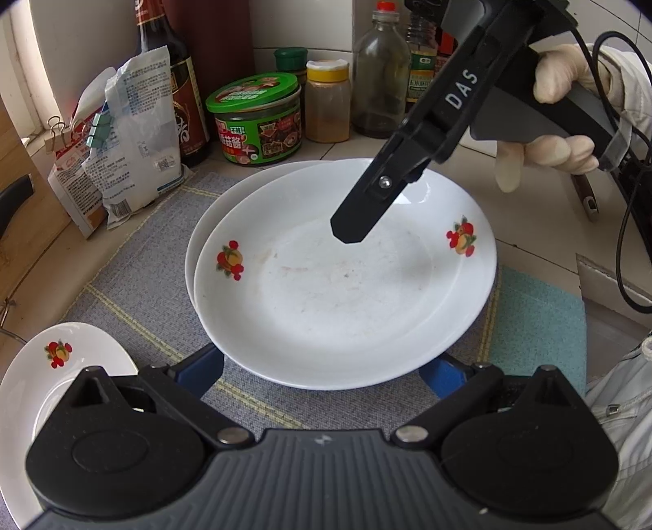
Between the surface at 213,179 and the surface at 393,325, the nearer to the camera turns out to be the surface at 393,325.
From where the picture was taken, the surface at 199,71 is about 26.6 cm away.
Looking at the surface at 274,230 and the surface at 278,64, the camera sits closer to the surface at 274,230.
